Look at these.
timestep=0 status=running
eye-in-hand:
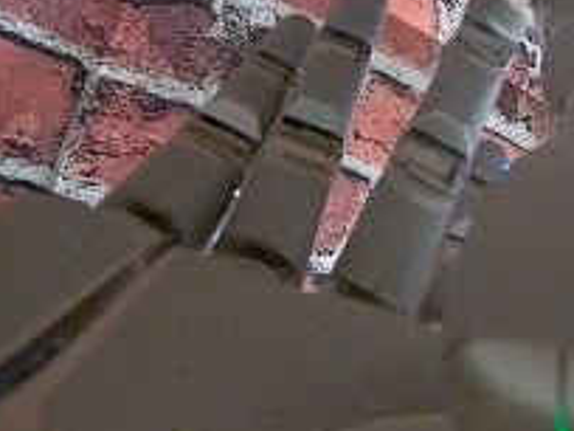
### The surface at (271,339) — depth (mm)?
71 millimeters.

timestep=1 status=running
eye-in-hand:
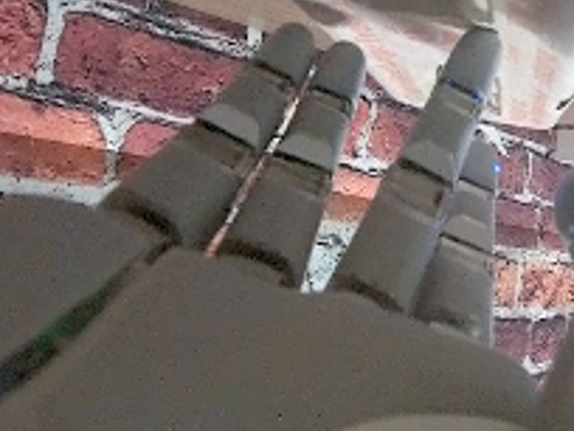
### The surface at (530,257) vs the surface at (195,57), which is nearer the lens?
The surface at (195,57).

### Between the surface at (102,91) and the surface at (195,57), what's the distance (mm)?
74 millimeters.

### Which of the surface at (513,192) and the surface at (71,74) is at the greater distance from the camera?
The surface at (513,192).

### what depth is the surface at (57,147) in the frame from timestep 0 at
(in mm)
411 millimeters.

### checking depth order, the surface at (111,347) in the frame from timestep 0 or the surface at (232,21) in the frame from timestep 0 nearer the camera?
The surface at (111,347) in the frame from timestep 0.

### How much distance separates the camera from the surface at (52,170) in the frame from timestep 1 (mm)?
500 millimeters.

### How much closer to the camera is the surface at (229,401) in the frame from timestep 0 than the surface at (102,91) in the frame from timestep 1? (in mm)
439 millimeters.

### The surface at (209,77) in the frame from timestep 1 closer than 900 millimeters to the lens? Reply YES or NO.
YES.

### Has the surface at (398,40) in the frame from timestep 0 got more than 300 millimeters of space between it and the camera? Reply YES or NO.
YES.

